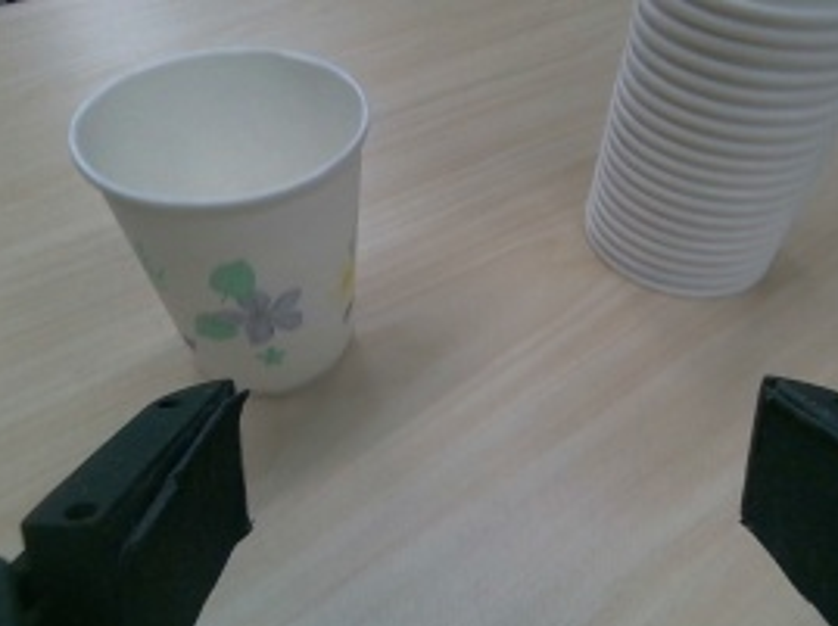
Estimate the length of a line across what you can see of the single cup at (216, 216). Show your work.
Physical size ≈ 5.9 cm
Opposite edges: (113, 208), (356, 227)
Size in the image = √((356 − 113)² + (227 − 208)²) = 244 px
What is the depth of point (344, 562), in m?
0.180
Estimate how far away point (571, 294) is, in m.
0.247
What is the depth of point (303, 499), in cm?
19.2
